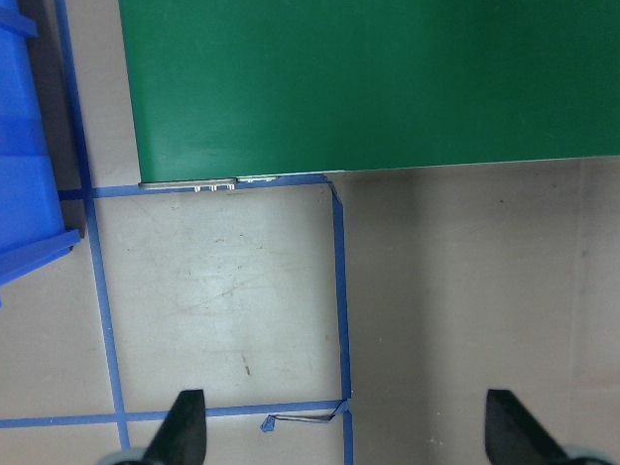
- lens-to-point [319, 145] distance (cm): 36.3
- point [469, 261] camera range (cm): 45.8
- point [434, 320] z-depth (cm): 46.9
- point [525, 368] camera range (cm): 48.0
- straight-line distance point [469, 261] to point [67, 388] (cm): 43.1
